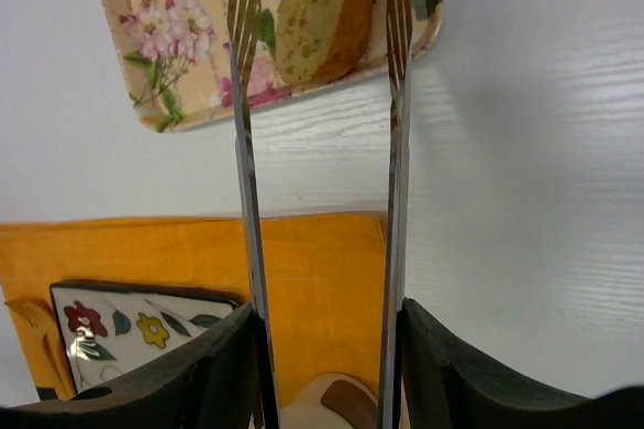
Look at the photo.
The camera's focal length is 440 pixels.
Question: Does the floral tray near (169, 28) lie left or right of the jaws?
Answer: left

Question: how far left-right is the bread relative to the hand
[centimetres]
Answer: left 0.4 centimeters

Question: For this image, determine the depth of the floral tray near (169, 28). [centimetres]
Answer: 27.6 centimeters

